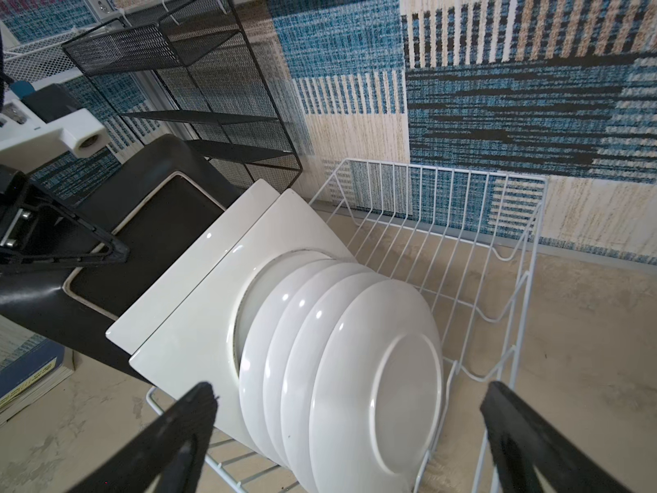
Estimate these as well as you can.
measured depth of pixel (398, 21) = 35.7 cm
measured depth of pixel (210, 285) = 25.6 cm
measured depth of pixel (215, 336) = 25.0 cm
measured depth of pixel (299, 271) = 28.7 cm
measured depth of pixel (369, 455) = 21.1 cm
